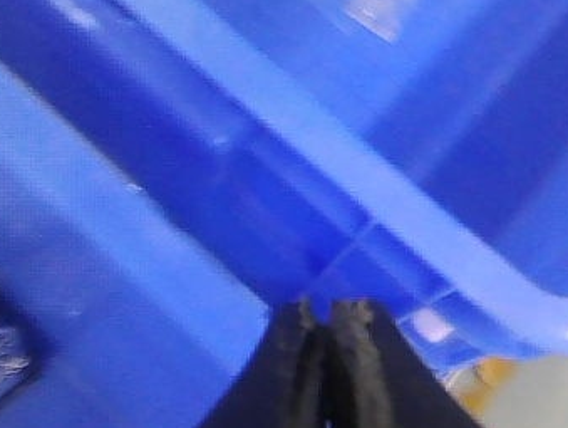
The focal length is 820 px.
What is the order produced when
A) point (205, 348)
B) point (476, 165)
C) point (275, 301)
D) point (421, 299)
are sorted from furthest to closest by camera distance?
point (476, 165), point (275, 301), point (421, 299), point (205, 348)

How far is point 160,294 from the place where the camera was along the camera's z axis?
0.186m

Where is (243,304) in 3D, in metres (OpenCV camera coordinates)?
(-0.009, 0.020, 0.188)

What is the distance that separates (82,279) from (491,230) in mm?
232

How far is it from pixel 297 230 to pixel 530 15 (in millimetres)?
258

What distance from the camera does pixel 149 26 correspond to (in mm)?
210

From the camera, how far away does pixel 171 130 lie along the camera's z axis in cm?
23.3

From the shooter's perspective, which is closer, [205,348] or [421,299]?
[205,348]

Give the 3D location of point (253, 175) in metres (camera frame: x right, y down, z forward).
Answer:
(-0.009, -0.011, 0.245)

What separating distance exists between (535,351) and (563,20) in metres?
0.291

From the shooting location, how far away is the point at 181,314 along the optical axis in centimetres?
18.5

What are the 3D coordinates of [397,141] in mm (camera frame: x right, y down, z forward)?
(56, -35, 399)

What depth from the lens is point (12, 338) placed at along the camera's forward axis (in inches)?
11.45

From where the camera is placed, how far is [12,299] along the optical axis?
0.968 feet

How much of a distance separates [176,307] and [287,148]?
55 mm

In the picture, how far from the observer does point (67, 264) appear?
0.214 meters

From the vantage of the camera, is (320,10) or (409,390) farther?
(320,10)

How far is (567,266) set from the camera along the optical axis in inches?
9.82

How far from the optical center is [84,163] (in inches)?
7.38

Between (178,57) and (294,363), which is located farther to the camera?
(178,57)

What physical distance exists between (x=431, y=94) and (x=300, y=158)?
222 millimetres

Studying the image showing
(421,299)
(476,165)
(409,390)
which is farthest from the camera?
(476,165)
